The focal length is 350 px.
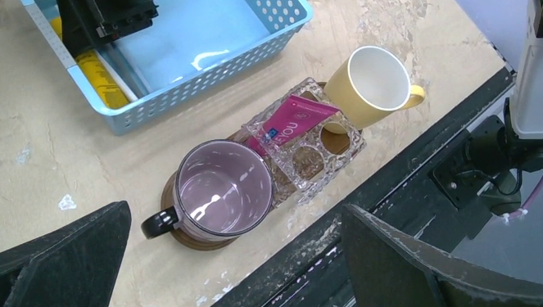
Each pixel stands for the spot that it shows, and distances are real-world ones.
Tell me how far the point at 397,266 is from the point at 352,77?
14.07 inches

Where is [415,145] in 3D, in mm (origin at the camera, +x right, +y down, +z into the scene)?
(222, -13, 559)

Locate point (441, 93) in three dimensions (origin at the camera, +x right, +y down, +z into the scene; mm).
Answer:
(290, -102, 616)

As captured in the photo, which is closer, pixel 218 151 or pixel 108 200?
pixel 218 151

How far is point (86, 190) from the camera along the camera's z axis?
1.232 feet

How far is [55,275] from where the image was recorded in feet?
0.291

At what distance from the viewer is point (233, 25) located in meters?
0.509

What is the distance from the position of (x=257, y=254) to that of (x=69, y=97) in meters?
0.288

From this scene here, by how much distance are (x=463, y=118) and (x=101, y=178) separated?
57.2 cm

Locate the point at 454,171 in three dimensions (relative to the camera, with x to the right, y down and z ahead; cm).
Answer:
(27.7, 2.7, 55.0)

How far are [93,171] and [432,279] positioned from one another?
15.21 inches

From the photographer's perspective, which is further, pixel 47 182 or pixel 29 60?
pixel 29 60

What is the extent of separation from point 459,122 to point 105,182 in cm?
55.7

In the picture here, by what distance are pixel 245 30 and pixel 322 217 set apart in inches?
11.28

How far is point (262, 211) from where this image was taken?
12.64 inches

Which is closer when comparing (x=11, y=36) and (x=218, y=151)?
(x=218, y=151)

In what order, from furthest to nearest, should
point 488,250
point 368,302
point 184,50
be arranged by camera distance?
point 488,250 → point 184,50 → point 368,302

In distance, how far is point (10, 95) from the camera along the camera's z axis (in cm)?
37.8

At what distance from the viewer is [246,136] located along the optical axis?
1.177ft

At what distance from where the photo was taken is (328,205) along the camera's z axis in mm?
474

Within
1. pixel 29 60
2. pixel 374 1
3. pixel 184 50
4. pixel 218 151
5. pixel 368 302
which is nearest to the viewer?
pixel 368 302

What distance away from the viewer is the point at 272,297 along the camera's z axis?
1.350ft

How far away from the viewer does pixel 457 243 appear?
514 mm
